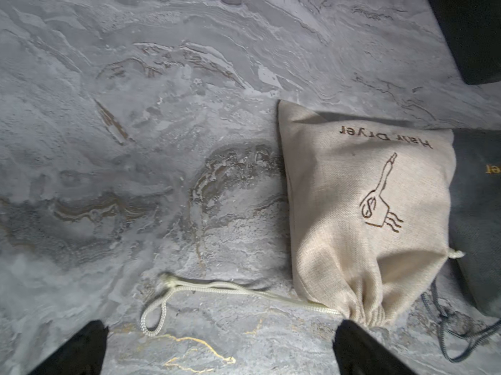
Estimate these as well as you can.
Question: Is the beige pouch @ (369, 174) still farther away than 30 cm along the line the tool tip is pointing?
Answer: No

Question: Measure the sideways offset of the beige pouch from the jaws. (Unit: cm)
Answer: right: 12.9

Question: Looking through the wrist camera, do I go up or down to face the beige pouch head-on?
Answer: up

